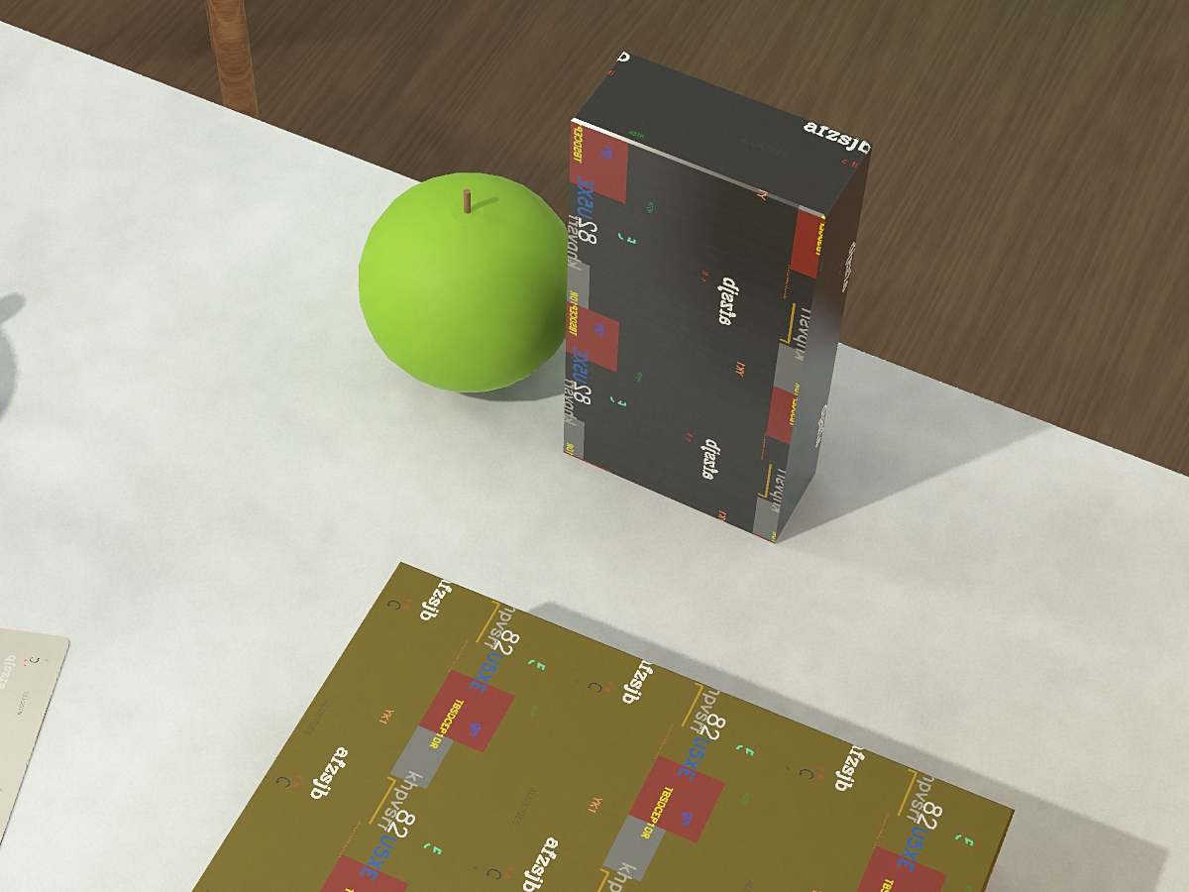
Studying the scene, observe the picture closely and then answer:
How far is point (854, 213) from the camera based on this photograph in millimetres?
689

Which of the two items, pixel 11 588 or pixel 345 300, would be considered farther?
pixel 345 300

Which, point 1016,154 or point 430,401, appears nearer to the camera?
point 430,401

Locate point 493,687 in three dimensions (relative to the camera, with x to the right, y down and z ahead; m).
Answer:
(-0.031, 0.075, 0.675)

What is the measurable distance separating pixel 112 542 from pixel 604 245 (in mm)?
214

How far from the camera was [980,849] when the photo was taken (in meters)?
0.645

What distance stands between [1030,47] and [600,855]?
5.875ft

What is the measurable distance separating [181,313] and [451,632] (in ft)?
0.742

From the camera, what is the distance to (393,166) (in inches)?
84.91

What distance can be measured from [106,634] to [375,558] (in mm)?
97

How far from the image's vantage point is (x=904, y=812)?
652 mm

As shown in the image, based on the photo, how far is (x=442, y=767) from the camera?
658 millimetres

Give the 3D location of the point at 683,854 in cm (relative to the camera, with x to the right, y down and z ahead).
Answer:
(2.6, 12.0, 64.2)

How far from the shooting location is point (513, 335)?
30.71 inches

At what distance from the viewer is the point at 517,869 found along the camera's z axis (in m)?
0.638

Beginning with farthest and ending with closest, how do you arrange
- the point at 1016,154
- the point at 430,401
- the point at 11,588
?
1. the point at 1016,154
2. the point at 430,401
3. the point at 11,588

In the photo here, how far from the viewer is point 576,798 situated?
0.652 metres
